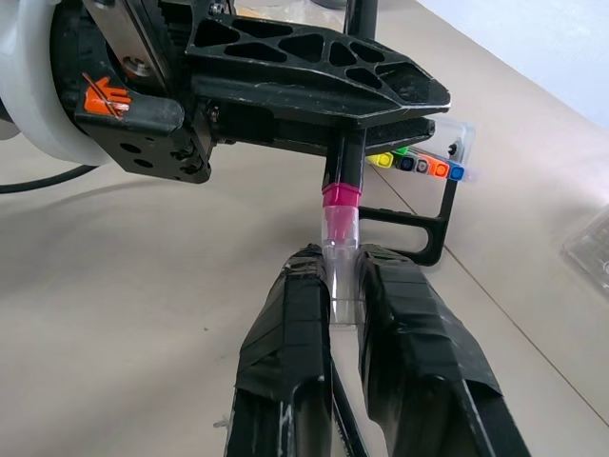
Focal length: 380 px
How much distance separates the camera from the pen holder seen at (437, 234)? A rough figure will do.

29 cm

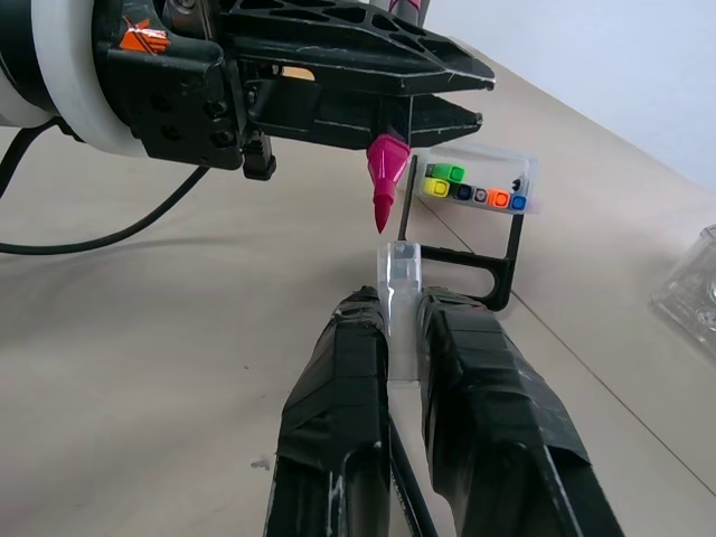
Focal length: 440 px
How much distance separates the camera from the point at (440, 324)? A rough figure will do.

8 cm

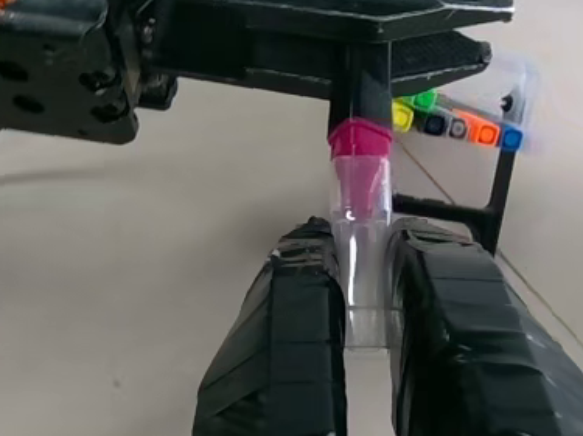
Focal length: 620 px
How much distance separates the camera from the point at (56, 214)? A rough figure will do.

27 cm

